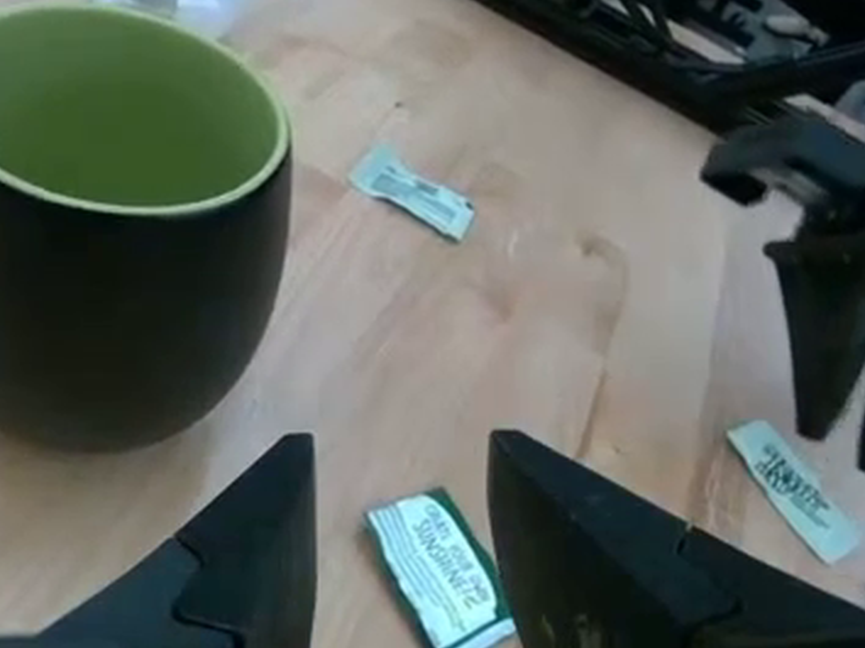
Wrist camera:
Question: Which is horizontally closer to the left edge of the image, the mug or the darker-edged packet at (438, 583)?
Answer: the mug

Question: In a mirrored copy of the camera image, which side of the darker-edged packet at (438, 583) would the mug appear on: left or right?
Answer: right

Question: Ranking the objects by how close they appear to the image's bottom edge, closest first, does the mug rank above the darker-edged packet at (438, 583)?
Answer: no

